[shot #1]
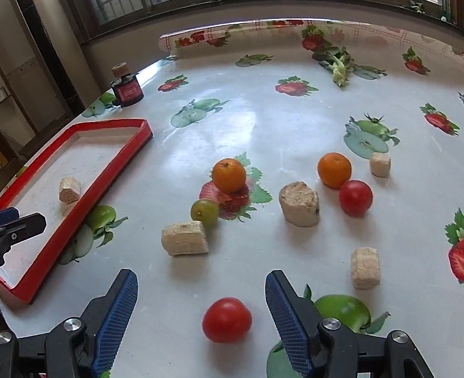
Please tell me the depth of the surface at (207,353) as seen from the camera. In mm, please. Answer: 155 mm
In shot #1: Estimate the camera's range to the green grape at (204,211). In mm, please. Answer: 221 mm
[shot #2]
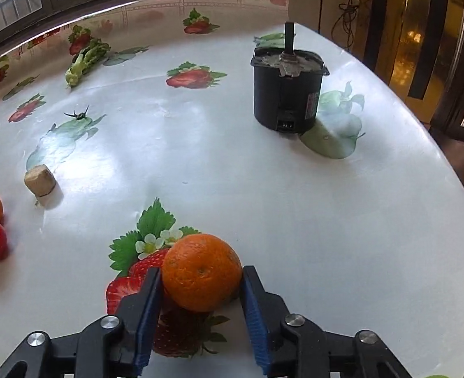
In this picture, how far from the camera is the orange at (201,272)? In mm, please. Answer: 102 mm
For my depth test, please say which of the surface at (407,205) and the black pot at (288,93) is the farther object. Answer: the black pot at (288,93)
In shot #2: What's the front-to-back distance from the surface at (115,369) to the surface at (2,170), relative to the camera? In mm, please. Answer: 137 mm
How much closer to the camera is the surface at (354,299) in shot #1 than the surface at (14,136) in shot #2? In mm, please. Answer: 71 mm
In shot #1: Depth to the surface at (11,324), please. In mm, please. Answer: 173 mm
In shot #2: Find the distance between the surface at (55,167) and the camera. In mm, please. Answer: 190 mm
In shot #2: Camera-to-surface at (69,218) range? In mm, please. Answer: 154 mm
